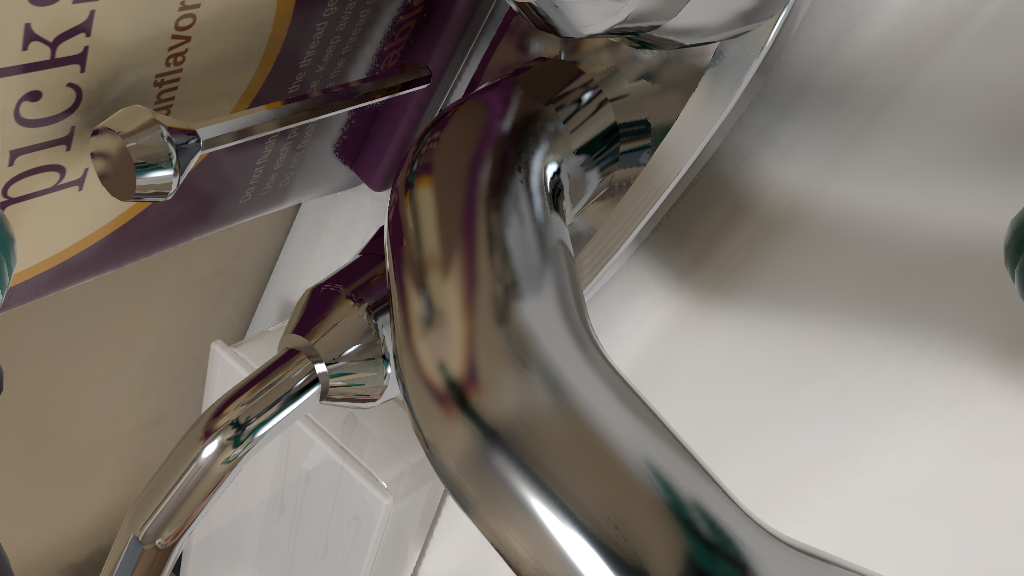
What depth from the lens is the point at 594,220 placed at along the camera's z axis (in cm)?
20.9

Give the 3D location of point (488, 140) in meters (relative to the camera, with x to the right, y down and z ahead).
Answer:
(-0.004, -0.026, 0.169)

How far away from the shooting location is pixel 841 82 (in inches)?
7.21

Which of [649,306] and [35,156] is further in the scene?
[649,306]

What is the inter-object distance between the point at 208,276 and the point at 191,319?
0.021 m

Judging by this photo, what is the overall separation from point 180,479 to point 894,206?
162mm

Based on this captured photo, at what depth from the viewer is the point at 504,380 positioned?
139mm

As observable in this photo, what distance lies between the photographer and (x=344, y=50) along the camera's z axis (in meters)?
0.199

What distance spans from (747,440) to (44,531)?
0.801 feet

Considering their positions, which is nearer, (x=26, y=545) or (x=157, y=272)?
(x=157, y=272)

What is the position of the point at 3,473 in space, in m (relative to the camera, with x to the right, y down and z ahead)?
(-0.150, 0.055, 0.288)

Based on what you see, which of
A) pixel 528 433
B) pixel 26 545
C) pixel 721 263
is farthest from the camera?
pixel 26 545

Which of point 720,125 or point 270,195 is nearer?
point 720,125

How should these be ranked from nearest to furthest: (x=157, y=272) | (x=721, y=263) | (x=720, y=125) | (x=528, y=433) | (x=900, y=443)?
(x=528, y=433) → (x=720, y=125) → (x=721, y=263) → (x=157, y=272) → (x=900, y=443)

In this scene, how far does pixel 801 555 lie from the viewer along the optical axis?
0.139m

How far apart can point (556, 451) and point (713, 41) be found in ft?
0.270

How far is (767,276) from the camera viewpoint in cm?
22.1

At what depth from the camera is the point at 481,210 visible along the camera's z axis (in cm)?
15.7

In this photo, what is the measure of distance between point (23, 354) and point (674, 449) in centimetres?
18.2

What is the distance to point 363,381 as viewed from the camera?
0.675 ft

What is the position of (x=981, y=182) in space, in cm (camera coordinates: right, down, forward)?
(10.2, -2.3, 21.1)

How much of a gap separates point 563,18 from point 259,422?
0.105 meters

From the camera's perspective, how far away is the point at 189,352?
0.318 meters
